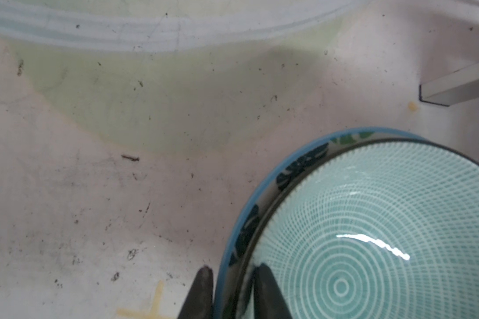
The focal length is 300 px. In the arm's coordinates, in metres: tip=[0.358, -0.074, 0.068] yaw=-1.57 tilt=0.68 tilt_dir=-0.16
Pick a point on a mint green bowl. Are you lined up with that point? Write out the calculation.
Mint green bowl: pixel (416, 273)
Spot straight below the gripper: (232, 288)
Offset right in the image ~ 0.079 m
Offset up in the image ~ -0.004 m
Image right, in the arm's axes = (cos(yaw), sin(yaw)) = (cos(-1.57), sin(-1.57)) = (0.001, -1.000)
Image up, in the arm's axes = (-sin(yaw), cos(yaw)) = (1.000, 0.001)
Move = offset right * image right + offset up * image up = 0.079 * (0.001, -1.000) + (-0.004) * (1.000, 0.001) = (-0.004, -0.079) m
New position = tip + move = (0.358, -0.074) + (-0.004, -0.079) = (0.354, -0.153) m
Length of the move = sqrt((-0.004)**2 + (-0.079)**2) = 0.079 m
Lined up (within 0.02 m)? 0.079 >= 0.02, so no
